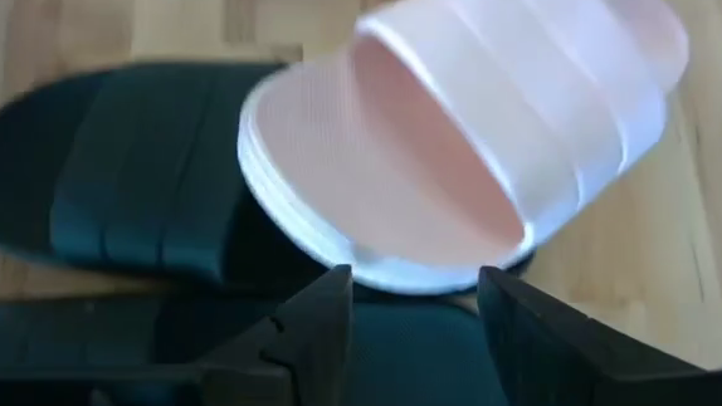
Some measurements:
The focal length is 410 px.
In this image, the depth of the spot at (165, 86) is roughly 15.5 cm.
From the viewpoint of this photo, the black slide @ (112, 170) is 14.4 cm away.
Straight-line distance, the spot at (559, 101) to the black slide @ (112, 170): 15.1 cm.
Measured from the camera, the spot at (478, 141) is 11.8 cm away.
The camera is separated from the spot at (477, 101) by 12.1 cm.
